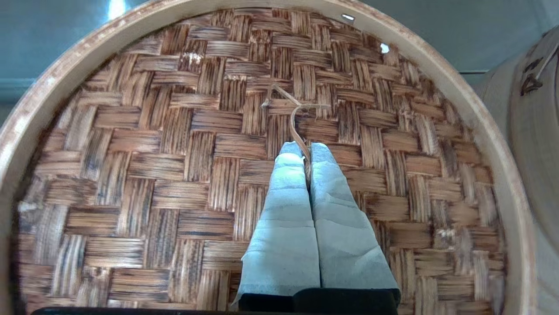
sensor-to-surface at (382, 140) distance: 172 mm.
the surface at (86, 231) camera distance: 139 mm.
the lid near (174, 175) depth (from camera): 149 mm.
distance from camera to the surface at (225, 16): 191 mm.
the surface at (193, 102) range from camera: 165 mm.
the surface at (155, 22) depth from viewpoint: 181 mm.
the surface at (253, 19) range from camera: 192 mm.
